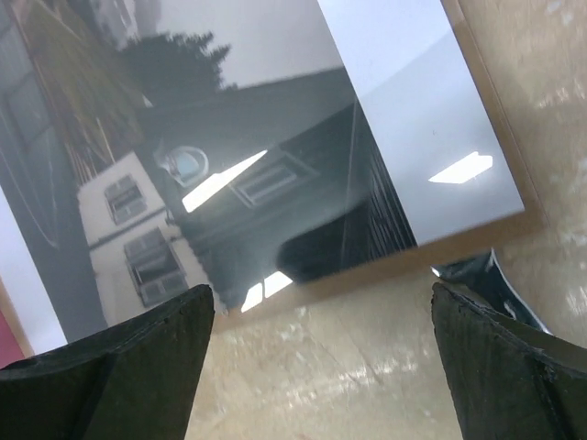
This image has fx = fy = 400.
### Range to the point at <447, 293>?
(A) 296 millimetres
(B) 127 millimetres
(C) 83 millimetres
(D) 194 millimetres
B

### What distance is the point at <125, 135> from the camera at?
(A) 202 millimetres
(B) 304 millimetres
A

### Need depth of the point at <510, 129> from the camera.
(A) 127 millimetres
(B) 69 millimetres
A

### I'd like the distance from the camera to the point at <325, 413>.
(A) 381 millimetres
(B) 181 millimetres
B

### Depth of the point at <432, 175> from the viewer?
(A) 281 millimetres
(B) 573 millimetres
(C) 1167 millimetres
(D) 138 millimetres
D

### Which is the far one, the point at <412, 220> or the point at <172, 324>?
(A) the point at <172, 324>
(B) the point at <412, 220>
B

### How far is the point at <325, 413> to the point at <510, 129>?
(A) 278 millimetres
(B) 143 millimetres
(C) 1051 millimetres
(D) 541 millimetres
B

